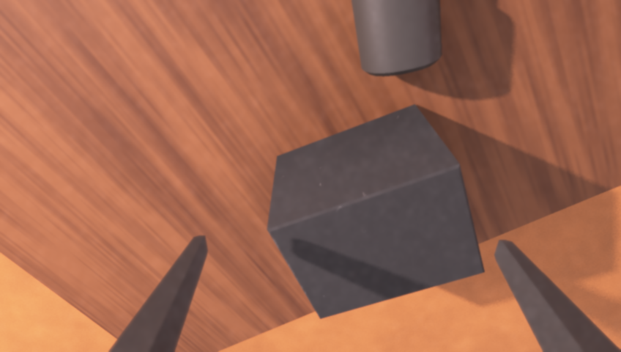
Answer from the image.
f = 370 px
> How far back from the lens is the box located at 373,214?
A: 123mm
B: 249mm
C: 30mm
D: 61mm
A: 123mm
> how far away is the plug located at 398,35 from the camera in this shot
A: 180mm
B: 122mm
C: 264mm
B: 122mm
> I want to know how far the spot at 488,350 is from the camera.
A: 251mm
B: 177mm
A: 251mm
> What depth does the camera see the spot at 154,259 at?
A: 205mm
B: 417mm
A: 205mm
> If you measured from the camera, would the spot at 258,220 or the spot at 300,6 be closer?
A: the spot at 258,220
B: the spot at 300,6
B: the spot at 300,6
